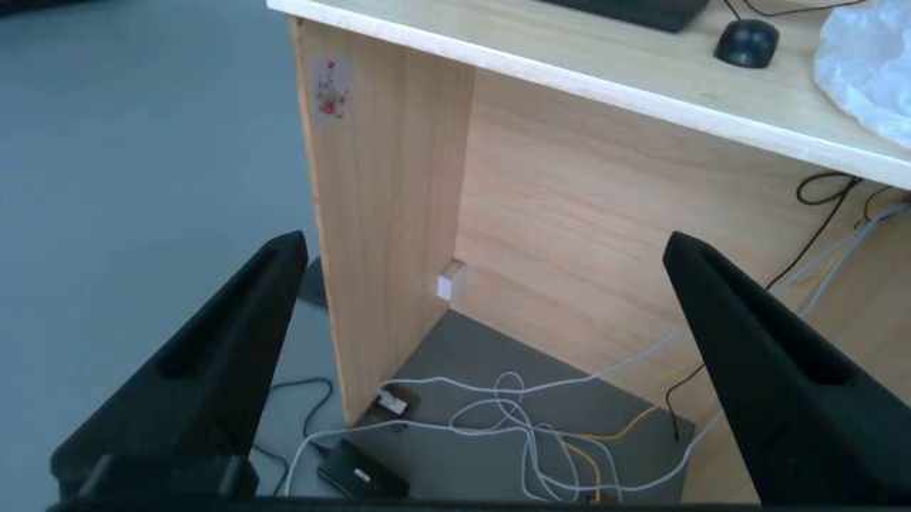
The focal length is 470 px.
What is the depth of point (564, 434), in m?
1.132
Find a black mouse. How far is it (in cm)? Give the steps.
Pixel: (748, 43)
Edge pixels: (722, 34), (773, 51)
Span in pixels = sqrt((773 - 722)**2 + (51 - 34)**2) = 54 px
Physical span ~ 5.0 cm
Depth = focal length * physical span / span in pixels = 470 * 5.0 / 54 = 43.5 cm
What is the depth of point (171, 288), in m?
1.492
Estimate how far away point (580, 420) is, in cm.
115.4
